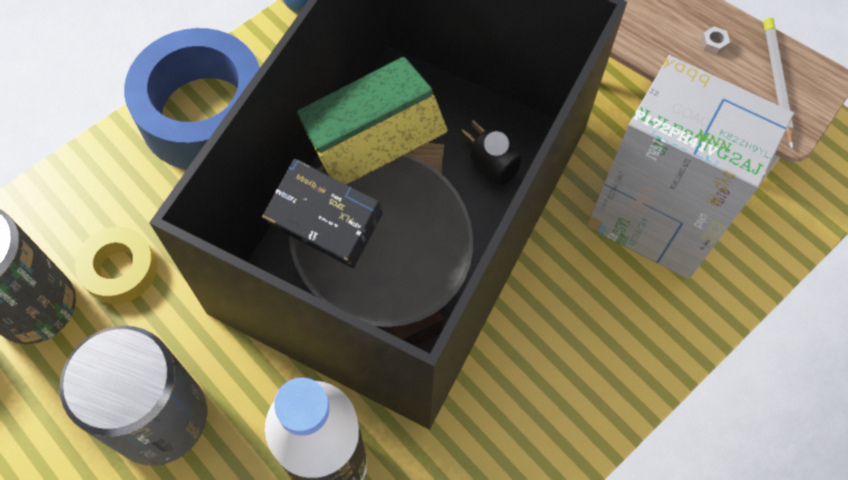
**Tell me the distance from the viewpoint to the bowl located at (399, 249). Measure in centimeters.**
70.1 centimeters.

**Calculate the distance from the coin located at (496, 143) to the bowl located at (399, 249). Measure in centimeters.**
12.0 centimeters.

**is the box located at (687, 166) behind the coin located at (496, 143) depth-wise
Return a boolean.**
False

